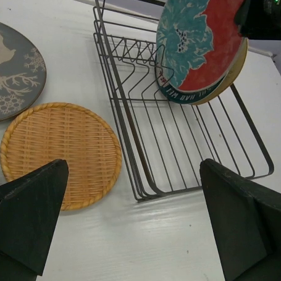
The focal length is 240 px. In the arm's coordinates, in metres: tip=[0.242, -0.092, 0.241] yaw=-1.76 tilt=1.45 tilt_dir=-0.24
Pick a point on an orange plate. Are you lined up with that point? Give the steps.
Orange plate: at (61, 151)
Where the gripper would land if it went straight down: (70, 229)
Error right in the image ≈ -0.032 m
Error up in the image ≈ 0.112 m
Image right, in the arm's axes = (cos(yaw), sin(yaw)) = (cos(-1.76), sin(-1.76)) = (-0.188, -0.982)
Image up, in the arm's axes = (-sin(yaw), cos(yaw)) = (0.982, -0.188)
Move = error right * image right + error up * image up = -0.032 * (-0.188, -0.982) + 0.112 * (0.982, -0.188) = (0.116, 0.010) m
Goal = tip + move = (0.242, -0.092) + (0.116, 0.010) = (0.358, -0.082) m
Distance to move = sqrt(0.116^2 + 0.010^2) = 0.116 m
Lined up (within 0.02 m)? 0.116 >= 0.02, so no
